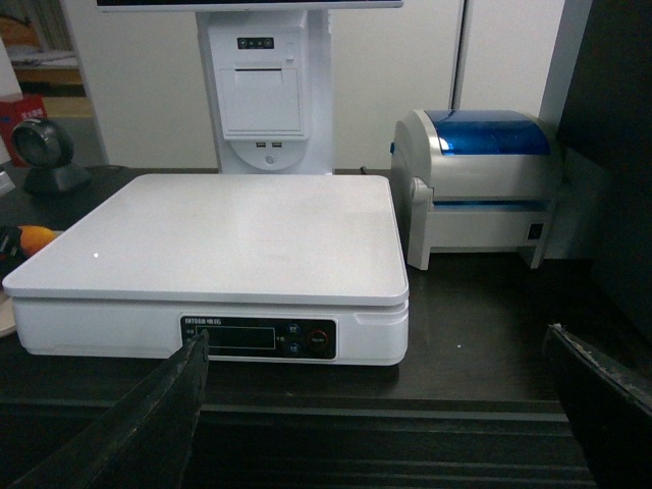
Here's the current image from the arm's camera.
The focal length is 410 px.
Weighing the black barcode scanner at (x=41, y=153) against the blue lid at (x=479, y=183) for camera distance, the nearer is the blue lid.
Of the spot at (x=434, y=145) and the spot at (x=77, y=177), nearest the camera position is the spot at (x=434, y=145).
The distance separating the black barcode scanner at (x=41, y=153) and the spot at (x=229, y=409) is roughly 64 centimetres.
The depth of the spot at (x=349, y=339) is 35 centimetres.
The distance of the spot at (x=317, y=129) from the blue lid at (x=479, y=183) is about 26 centimetres.
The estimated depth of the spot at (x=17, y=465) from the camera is 40 centimetres.
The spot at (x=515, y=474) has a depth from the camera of 40 centimetres.
